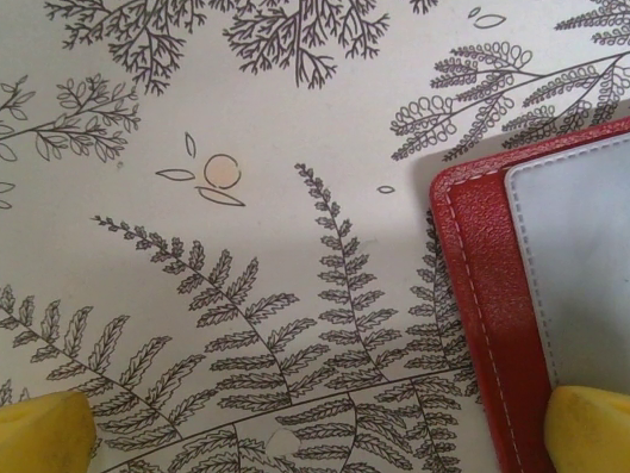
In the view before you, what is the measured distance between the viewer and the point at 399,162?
9.5 cm

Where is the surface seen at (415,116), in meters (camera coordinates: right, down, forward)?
(0.020, -0.024, 0.094)

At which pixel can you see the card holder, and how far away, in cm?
(480, 311), 9.3 cm

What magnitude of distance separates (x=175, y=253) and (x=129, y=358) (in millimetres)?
25

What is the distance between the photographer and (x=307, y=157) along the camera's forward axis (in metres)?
0.095

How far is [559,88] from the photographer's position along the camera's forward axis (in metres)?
0.093

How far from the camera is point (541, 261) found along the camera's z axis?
0.094 meters

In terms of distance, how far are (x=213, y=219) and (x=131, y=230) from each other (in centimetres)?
1.7

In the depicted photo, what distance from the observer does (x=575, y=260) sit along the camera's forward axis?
9.2cm

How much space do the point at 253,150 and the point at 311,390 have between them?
51mm

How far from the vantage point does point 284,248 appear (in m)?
0.096

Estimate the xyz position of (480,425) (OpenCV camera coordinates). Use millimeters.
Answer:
(35, 40, 96)

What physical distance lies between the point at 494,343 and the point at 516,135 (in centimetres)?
4.2

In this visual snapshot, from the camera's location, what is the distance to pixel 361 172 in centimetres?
9.5

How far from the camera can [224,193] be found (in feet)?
0.313
